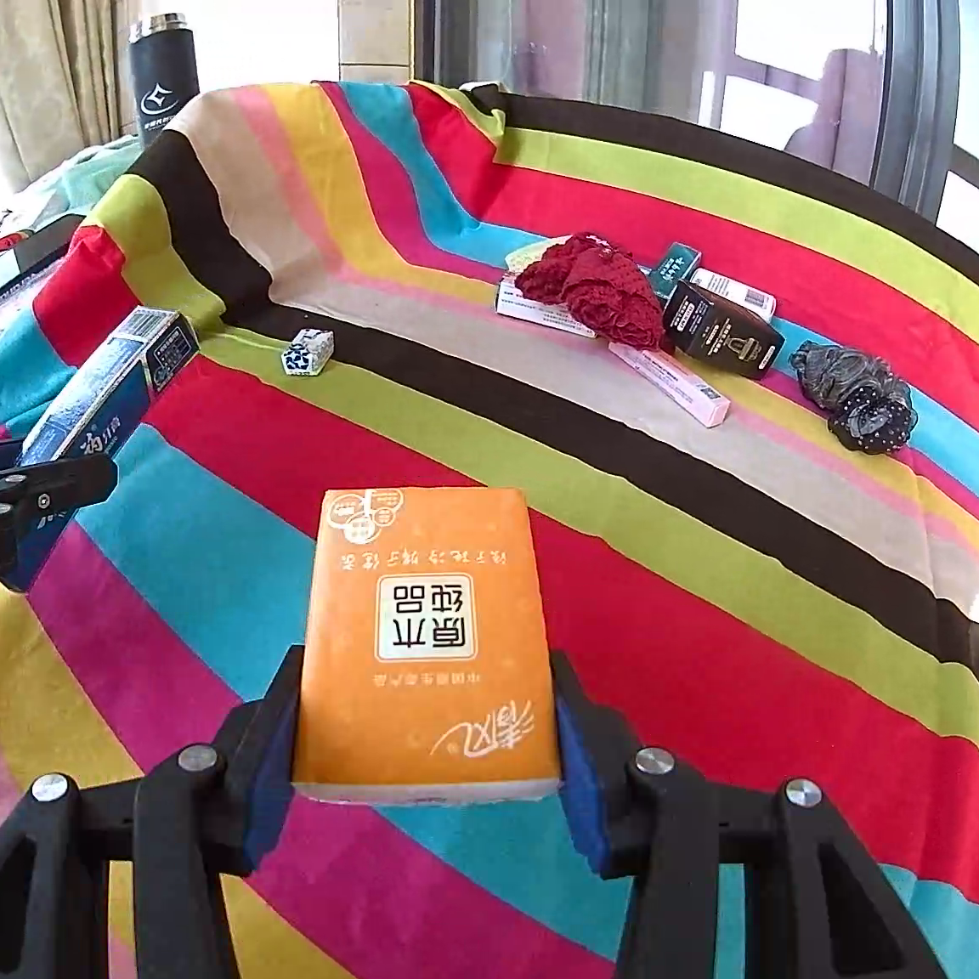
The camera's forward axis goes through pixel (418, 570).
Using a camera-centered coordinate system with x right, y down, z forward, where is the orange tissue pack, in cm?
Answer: [0.0, 2.9, 9.9]
